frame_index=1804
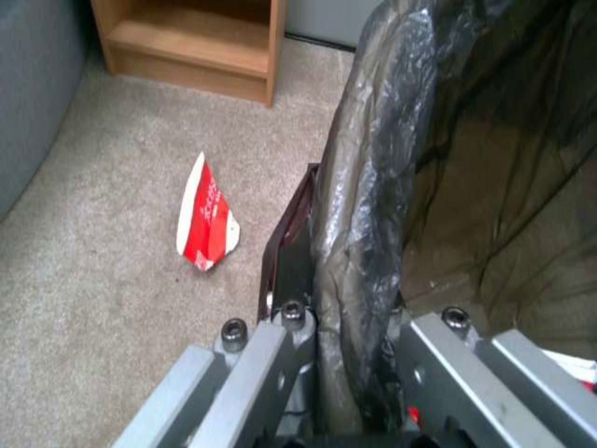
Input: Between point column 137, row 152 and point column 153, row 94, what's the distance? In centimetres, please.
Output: 15.4 cm
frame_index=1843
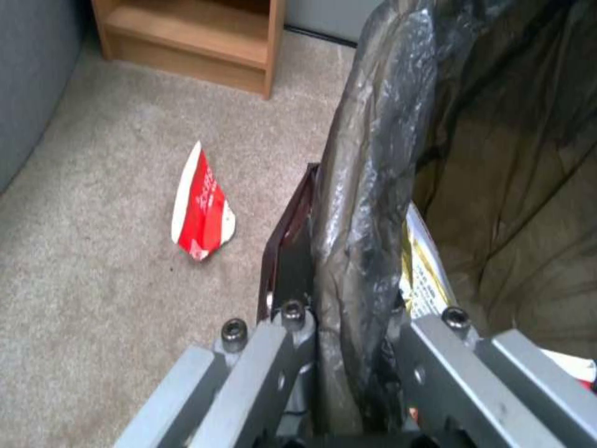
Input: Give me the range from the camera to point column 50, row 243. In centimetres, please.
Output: 47.3 cm
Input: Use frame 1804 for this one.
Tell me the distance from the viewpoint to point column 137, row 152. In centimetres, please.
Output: 61.5 cm
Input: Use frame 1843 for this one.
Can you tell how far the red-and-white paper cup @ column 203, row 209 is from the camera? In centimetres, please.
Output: 51.5 cm
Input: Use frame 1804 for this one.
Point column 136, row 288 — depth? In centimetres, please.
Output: 47.4 cm
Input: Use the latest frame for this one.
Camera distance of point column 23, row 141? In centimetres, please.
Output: 51.1 cm
